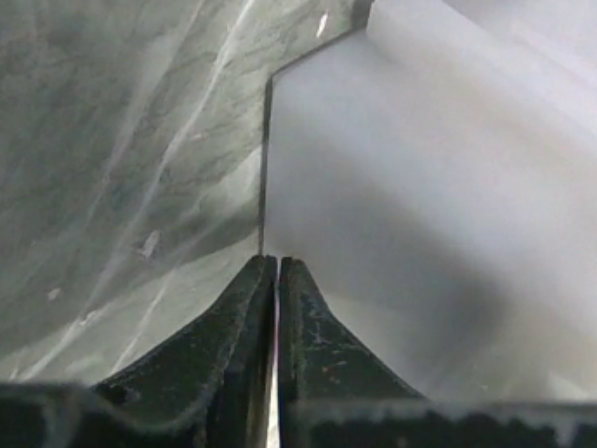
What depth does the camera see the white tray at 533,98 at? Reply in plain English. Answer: The distance between the camera and the white tray at 533,98 comes out to 10.7 cm.
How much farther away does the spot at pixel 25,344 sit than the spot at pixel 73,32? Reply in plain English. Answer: The distance from the camera to the spot at pixel 25,344 exceeds that to the spot at pixel 73,32 by 3.9 cm.
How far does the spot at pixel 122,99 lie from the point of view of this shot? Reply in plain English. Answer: Seen from the camera, the spot at pixel 122,99 lies at a depth of 9.9 cm.
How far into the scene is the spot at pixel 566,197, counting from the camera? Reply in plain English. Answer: The camera sees the spot at pixel 566,197 at a depth of 10.6 cm.
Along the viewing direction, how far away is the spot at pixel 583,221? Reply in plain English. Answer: The z-distance from the camera to the spot at pixel 583,221 is 10.4 cm.
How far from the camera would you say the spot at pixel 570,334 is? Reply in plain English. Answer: The estimated depth of the spot at pixel 570,334 from the camera is 9.9 cm.
